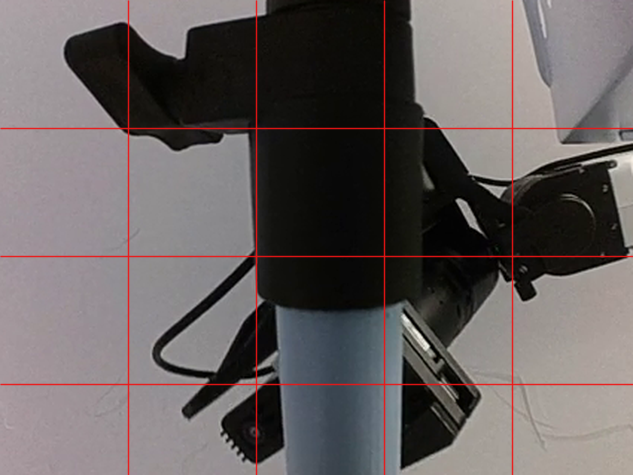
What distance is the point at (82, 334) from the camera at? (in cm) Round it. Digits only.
47
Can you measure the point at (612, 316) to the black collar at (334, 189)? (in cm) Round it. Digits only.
49
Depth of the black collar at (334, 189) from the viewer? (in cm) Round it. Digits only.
6
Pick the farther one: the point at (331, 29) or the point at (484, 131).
point at (484, 131)
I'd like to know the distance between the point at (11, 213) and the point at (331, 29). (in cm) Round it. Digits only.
51
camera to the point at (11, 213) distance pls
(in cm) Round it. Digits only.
46
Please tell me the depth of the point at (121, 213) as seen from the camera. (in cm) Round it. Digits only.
46
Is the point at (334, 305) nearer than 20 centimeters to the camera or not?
Yes
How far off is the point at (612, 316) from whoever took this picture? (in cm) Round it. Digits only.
44
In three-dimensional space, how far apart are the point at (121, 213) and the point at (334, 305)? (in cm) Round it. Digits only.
43
